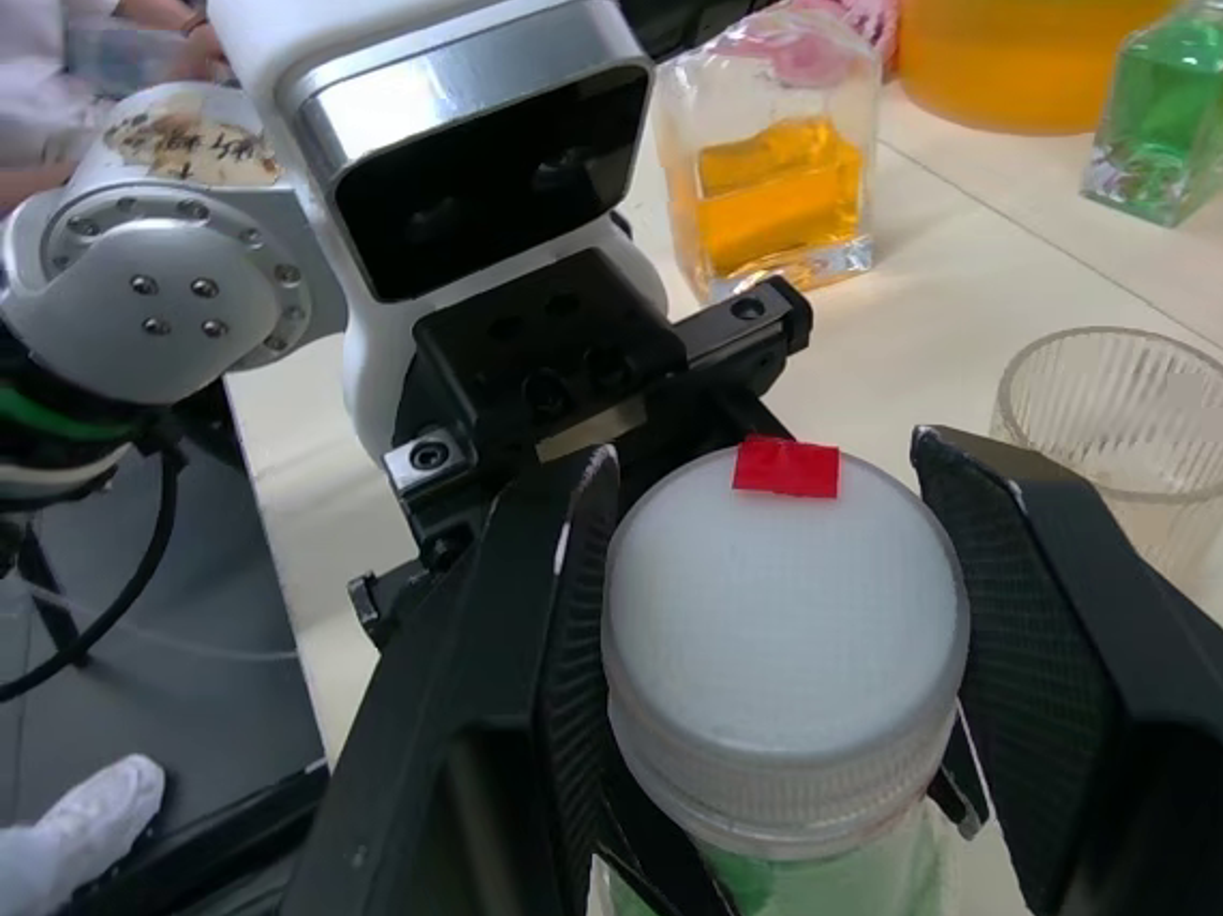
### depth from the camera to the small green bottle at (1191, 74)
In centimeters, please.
Approximately 39.6 centimeters.

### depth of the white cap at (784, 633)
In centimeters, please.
Approximately 8.1 centimeters.

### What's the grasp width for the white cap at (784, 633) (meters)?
Approximately 0.034 meters.

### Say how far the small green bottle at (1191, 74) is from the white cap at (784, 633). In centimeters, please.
Approximately 43.1 centimeters.

